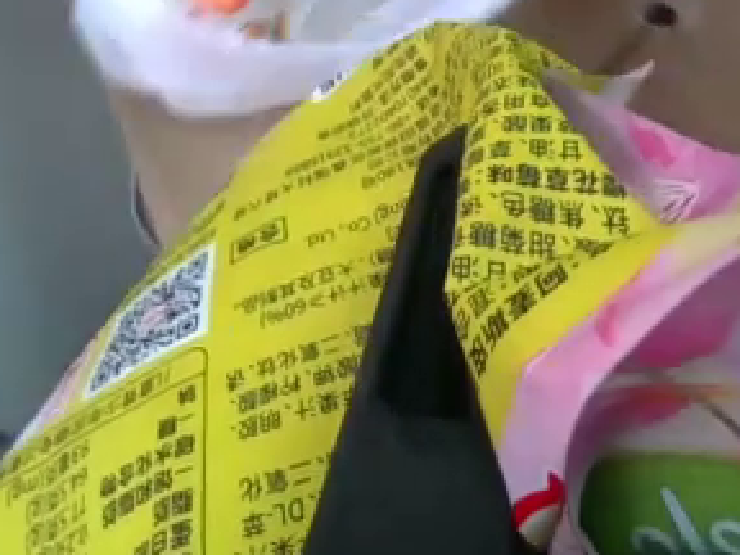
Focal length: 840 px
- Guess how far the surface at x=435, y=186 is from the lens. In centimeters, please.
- 11 cm
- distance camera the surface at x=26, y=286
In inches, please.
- 50 in
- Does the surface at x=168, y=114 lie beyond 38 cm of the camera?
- Yes
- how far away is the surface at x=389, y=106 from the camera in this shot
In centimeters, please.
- 14 cm
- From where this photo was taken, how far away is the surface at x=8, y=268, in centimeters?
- 129 cm
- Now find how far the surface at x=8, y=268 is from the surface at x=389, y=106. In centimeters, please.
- 127 cm
